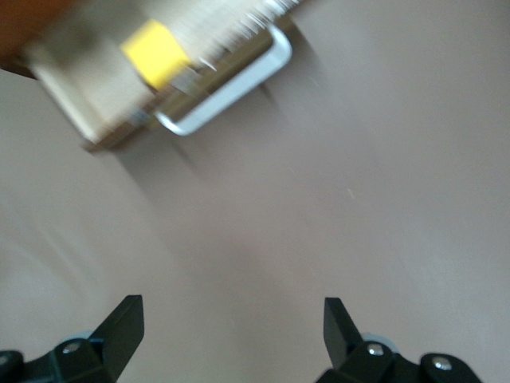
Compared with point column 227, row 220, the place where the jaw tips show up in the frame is lower.
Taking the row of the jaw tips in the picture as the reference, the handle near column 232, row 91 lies above it.
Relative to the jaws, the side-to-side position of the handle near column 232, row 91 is 1.5 centimeters to the left.
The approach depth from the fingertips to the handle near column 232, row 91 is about 19.9 centimeters.
